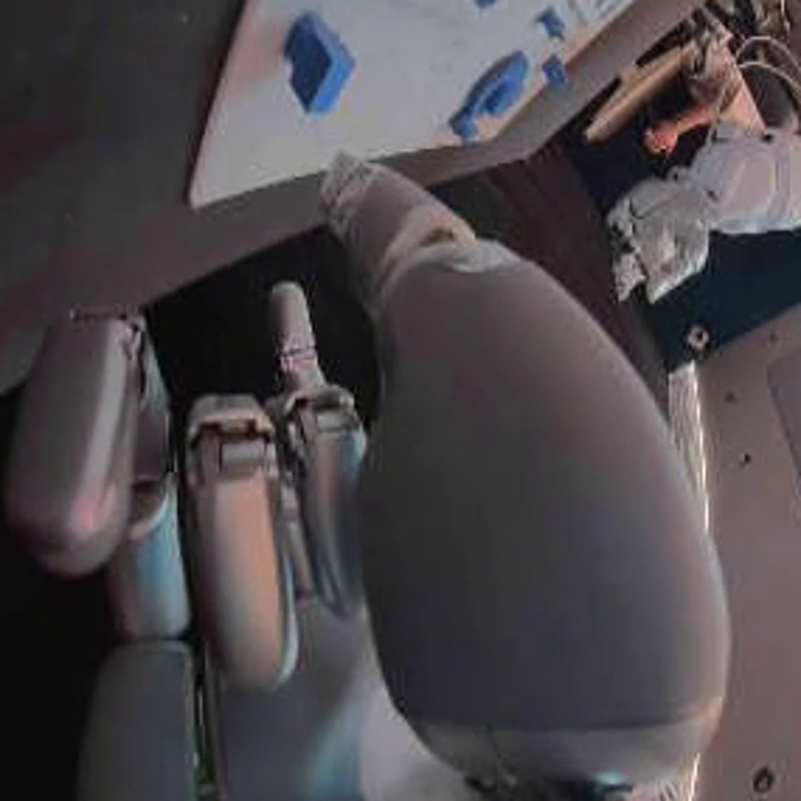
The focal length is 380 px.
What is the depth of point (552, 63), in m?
0.31
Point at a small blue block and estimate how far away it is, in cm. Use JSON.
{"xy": [321, 66], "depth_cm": 11.5}
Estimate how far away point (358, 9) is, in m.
0.13
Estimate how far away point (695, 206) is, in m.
0.34
